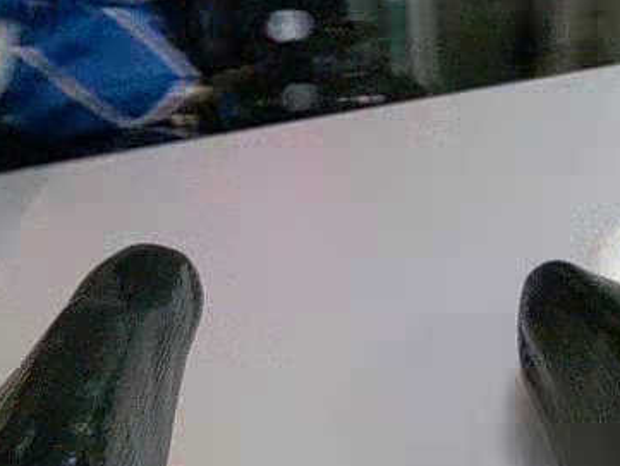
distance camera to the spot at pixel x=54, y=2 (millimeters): 843
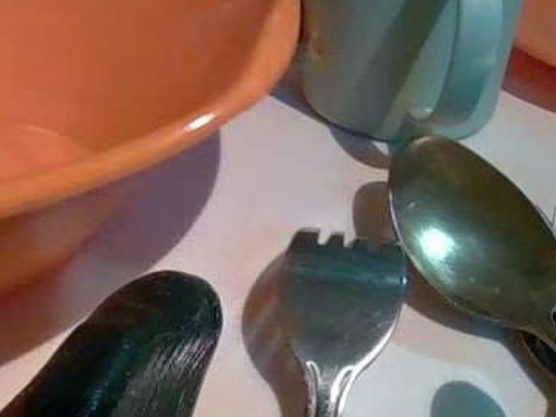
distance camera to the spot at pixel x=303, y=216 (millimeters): 182
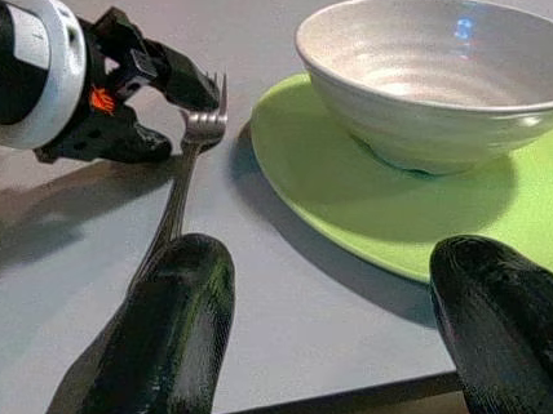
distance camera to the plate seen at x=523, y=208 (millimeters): 260
